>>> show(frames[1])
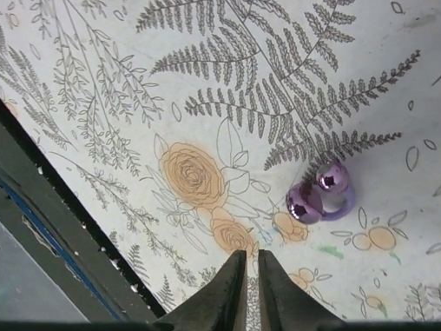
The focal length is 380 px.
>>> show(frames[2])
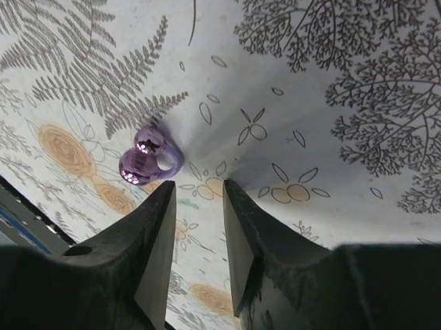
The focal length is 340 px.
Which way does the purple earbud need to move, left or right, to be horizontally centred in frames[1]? left
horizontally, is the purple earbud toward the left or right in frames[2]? left
